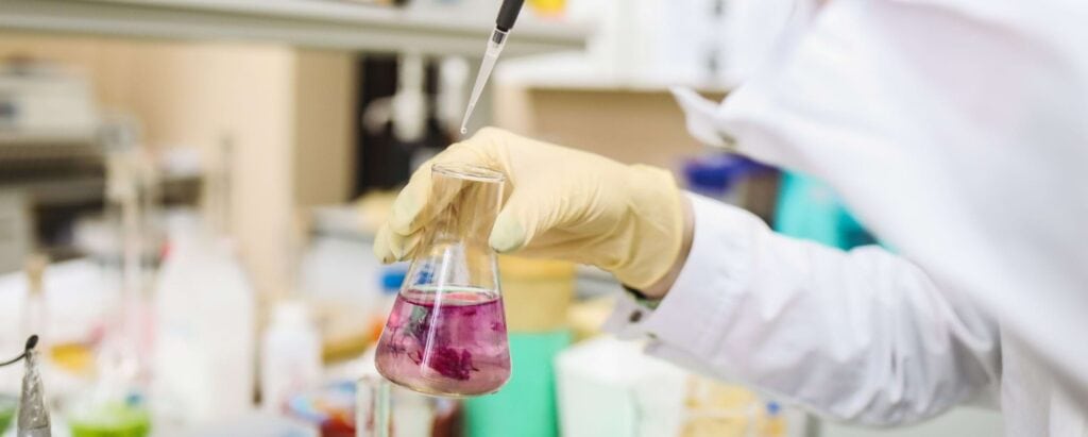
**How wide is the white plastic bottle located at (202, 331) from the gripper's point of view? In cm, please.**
8.5 centimeters.

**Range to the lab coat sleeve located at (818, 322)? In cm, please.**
96.1 centimeters.

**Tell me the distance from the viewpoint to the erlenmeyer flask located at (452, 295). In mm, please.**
785 millimeters.

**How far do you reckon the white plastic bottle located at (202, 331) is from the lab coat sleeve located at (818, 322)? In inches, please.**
20.9 inches.

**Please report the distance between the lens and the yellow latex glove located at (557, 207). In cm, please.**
80.3 centimeters.

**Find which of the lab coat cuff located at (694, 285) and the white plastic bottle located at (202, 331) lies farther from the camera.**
The white plastic bottle.

